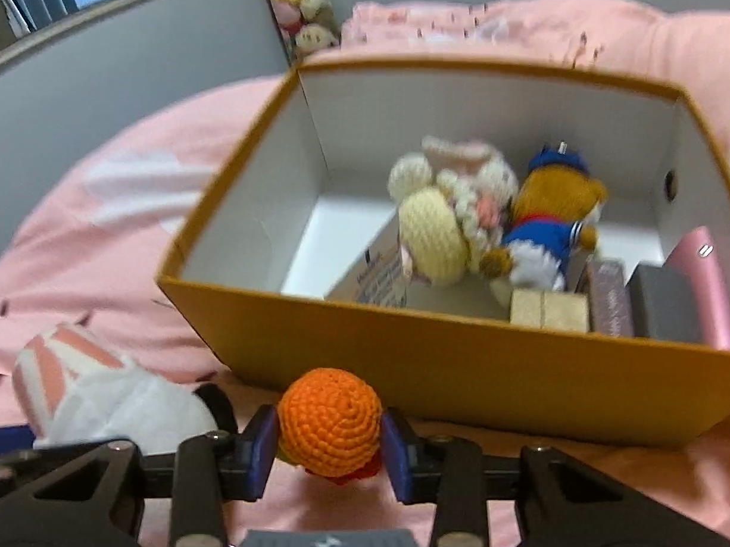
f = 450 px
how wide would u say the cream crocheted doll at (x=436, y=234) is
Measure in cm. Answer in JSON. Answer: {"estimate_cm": 6.3}
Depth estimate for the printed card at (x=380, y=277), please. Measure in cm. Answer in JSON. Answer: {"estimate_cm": 20.1}
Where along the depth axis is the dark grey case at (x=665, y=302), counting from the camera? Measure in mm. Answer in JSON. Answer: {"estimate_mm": 177}
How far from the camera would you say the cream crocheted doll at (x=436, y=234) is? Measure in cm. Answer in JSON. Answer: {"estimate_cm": 24.3}
